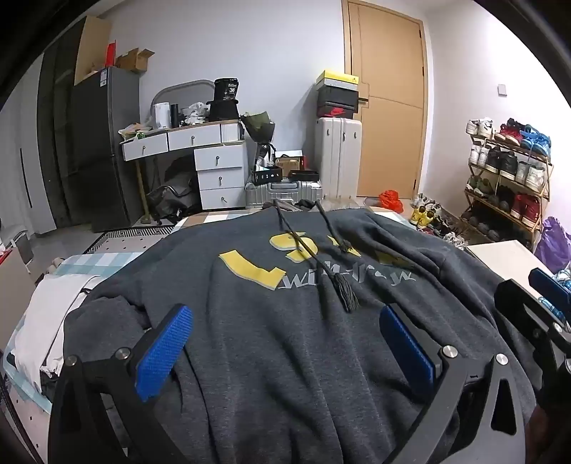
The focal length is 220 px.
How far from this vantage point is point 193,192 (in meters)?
1.463

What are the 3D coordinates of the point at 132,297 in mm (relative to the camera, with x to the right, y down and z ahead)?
(-220, 77, 257)

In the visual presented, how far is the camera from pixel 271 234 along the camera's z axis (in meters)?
0.457

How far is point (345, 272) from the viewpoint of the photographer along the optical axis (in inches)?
13.64

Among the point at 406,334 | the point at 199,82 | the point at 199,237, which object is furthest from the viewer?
the point at 199,82

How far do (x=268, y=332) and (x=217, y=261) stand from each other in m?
0.164

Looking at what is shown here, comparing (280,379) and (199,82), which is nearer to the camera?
(280,379)

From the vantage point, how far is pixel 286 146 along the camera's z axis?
1.635 metres

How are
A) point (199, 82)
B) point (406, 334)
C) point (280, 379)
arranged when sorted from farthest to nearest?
1. point (199, 82)
2. point (280, 379)
3. point (406, 334)

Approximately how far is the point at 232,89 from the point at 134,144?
2.403 feet

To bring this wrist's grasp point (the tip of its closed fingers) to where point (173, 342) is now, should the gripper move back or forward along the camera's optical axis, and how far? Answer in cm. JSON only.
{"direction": "back", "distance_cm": 4.7}

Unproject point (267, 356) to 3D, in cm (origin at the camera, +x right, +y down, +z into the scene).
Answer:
(-2.0, 12.1, 21.5)

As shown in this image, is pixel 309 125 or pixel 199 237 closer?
pixel 199 237

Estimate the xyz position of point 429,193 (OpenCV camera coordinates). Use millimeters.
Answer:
(1346, -467, 1732)

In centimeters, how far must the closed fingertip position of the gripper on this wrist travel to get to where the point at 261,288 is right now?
20.0

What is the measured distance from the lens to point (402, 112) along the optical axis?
1.502 metres

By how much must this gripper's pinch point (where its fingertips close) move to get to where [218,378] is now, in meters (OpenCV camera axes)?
(-0.065, 0.097, 0.050)

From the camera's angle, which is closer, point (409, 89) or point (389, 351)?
point (389, 351)

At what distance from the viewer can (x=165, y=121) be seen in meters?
1.101

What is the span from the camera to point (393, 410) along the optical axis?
0.146m

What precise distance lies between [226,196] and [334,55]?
142.5 centimetres

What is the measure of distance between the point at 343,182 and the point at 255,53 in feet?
4.007

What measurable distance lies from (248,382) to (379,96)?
2022 millimetres

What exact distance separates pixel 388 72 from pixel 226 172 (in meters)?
1.600

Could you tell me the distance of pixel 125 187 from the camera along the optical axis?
1.274 meters

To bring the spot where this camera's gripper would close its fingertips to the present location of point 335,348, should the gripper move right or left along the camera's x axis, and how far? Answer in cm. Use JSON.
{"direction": "right", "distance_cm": 5.6}

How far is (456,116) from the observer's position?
117.9 cm
